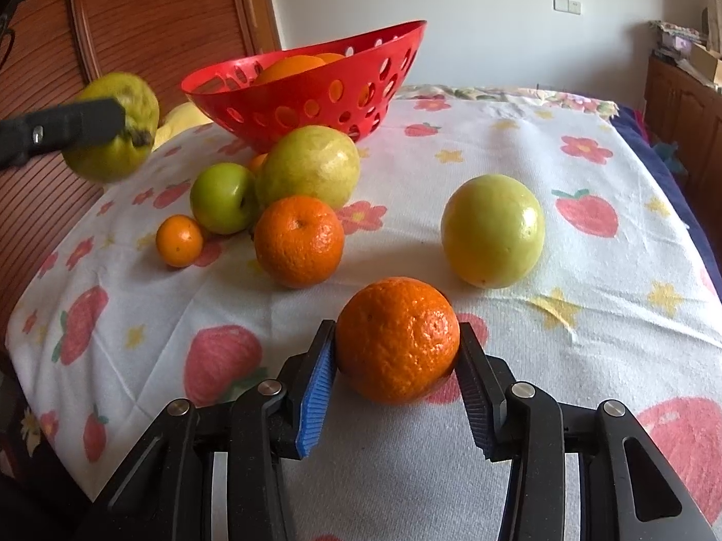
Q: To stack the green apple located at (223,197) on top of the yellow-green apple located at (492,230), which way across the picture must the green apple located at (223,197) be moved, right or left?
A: right
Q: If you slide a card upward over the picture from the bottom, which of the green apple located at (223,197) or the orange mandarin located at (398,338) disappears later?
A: the green apple
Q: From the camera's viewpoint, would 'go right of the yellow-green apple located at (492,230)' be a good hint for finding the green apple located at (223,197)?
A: no
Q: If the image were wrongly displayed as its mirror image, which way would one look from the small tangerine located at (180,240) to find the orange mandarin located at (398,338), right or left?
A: left
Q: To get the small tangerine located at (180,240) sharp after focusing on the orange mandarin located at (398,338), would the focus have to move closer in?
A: no
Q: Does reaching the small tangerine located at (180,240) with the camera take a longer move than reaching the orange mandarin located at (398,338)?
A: yes
